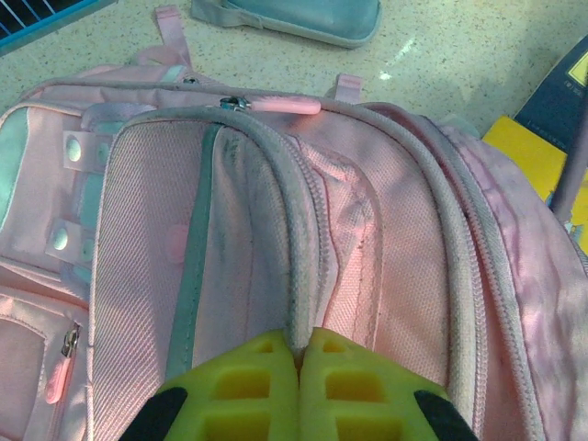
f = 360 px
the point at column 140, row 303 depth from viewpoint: 0.12 meters
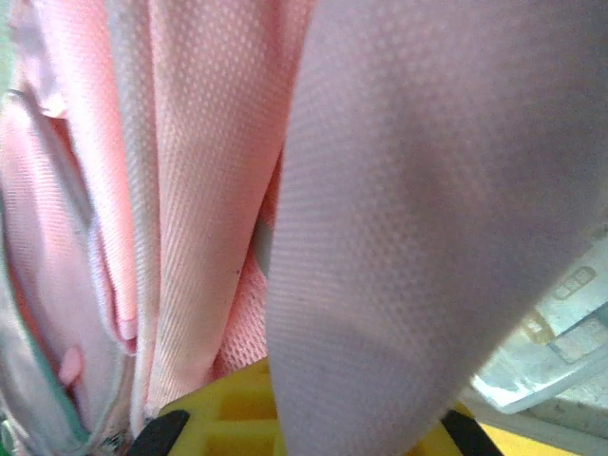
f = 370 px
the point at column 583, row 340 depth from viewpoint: 0.12 meters
